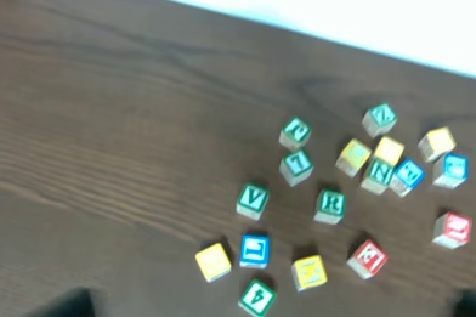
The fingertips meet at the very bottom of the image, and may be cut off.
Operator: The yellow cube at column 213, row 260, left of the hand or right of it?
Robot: left
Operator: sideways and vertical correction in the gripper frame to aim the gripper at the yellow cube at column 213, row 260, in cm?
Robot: left by 6.4 cm and down by 20.5 cm
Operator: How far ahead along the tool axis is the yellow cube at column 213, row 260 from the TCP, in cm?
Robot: approx. 27.4 cm
